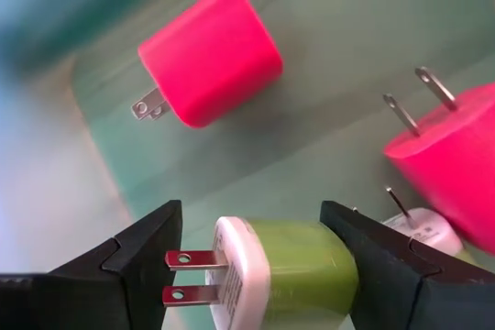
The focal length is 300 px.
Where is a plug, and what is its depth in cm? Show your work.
Location: (212, 60)
Edges: (168, 23), (227, 111)
Size in the image = √((227 − 168)² + (111 − 23)²) = 106 px
Actual size ≈ 3.6 cm
Distance from the camera = focal length × actual size / size in the image = 300 × 3.6 / 106 = 10.2 cm
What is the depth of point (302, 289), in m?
0.073
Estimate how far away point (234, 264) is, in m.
0.076
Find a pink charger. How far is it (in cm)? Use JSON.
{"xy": [450, 155], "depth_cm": 8.6}
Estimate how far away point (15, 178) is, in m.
0.166
